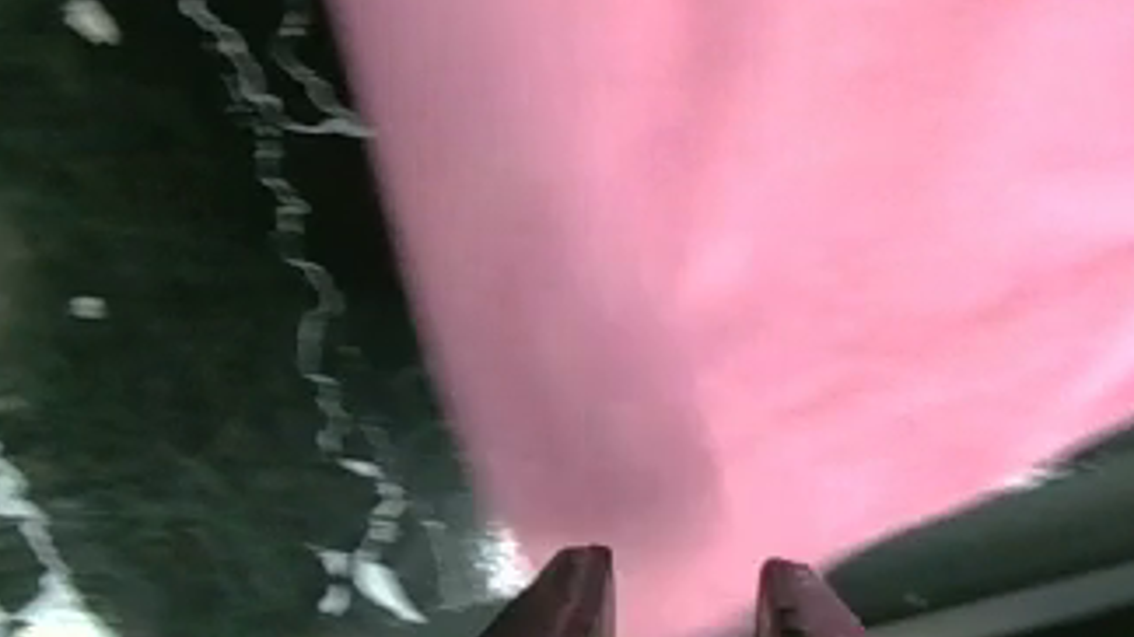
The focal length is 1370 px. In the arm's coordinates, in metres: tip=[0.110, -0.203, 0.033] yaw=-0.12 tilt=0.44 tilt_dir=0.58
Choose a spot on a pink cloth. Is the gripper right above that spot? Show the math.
Pink cloth: pixel (943, 15)
Where the gripper would land: (628, 484)
Gap right in the image ≈ 0.037 m
Gap up in the image ≈ 0.053 m
Image right, in the arm's axes = (cos(yaw), sin(yaw)) = (cos(-0.12), sin(-0.12)) = (0.993, -0.120)
Image up, in the arm's axes = (-sin(yaw), cos(yaw)) = (0.120, 0.993)
Move = gap right × image right + gap up × image up = 0.037 × (0.993, -0.120) + 0.053 × (0.120, 0.993) = (0.043, 0.048) m
Target = tip + move = (0.110, -0.203) + (0.043, 0.048) = (0.153, -0.155) m
Distance to move = √(0.043² + 0.048²) = 0.064 m
Lined up (within 0.02 m)? 0.064 ≥ 0.02, so no
